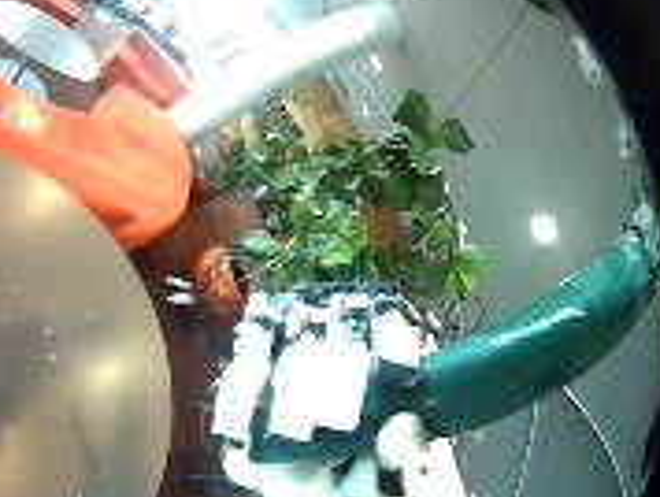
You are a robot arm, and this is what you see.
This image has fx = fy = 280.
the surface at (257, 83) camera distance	277 cm
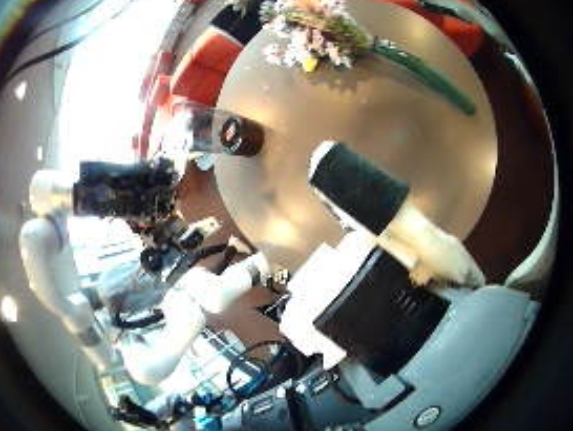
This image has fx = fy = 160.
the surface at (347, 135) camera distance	32 cm
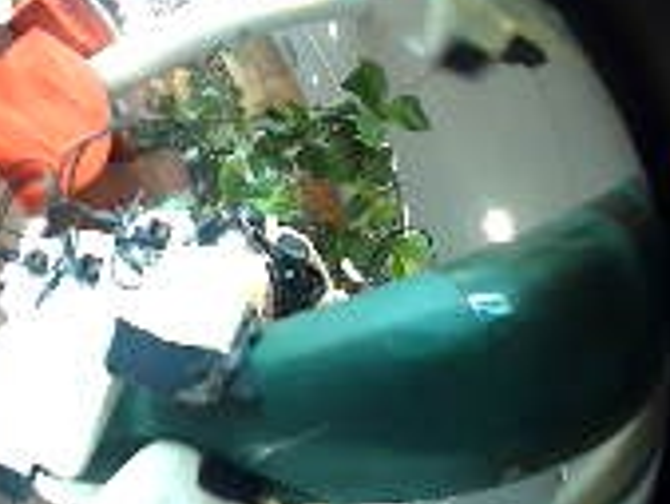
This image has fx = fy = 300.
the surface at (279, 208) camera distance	101 cm
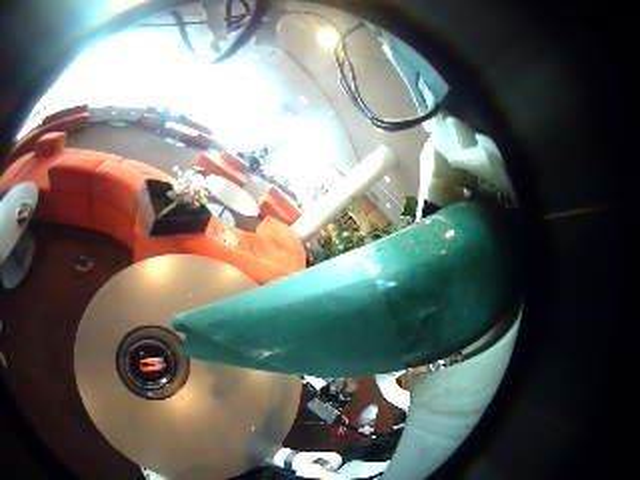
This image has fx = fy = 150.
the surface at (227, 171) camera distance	277 cm
